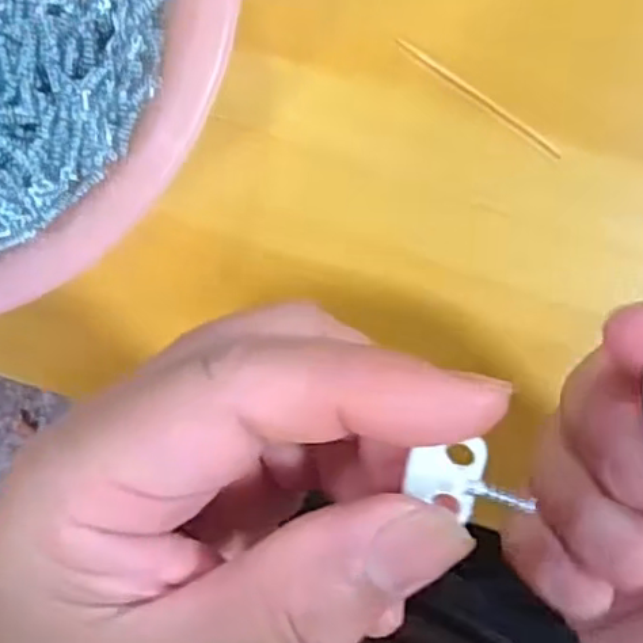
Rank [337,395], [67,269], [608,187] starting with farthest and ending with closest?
1. [608,187]
2. [67,269]
3. [337,395]

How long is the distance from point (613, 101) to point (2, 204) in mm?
176

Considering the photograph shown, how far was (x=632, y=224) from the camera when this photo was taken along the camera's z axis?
228 mm

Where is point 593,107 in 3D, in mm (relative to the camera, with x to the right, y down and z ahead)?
(81, -63, 232)

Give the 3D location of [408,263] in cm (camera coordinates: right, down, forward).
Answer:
(2.7, -1.7, 23.8)

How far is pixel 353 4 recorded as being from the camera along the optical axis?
237 mm

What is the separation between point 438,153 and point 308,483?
123 mm

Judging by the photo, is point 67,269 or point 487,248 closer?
point 67,269

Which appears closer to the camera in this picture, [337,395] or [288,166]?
[337,395]

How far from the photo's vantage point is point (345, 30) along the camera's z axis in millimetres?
237

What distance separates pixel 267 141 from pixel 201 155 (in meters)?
0.020

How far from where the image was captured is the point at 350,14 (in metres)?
0.237

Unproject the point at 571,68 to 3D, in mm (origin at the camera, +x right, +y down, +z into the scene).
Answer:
(74, -74, 234)

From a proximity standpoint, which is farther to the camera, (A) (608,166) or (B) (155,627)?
(A) (608,166)

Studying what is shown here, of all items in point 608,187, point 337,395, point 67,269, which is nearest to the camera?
point 337,395

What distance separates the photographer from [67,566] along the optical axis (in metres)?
0.129

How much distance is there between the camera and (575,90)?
23.3 cm

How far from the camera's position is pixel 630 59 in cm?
23.2

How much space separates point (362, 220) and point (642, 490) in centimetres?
12.6

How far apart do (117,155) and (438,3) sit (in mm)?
104

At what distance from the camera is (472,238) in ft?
0.771

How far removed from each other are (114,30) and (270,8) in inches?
1.76

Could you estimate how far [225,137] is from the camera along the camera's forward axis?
0.774 ft
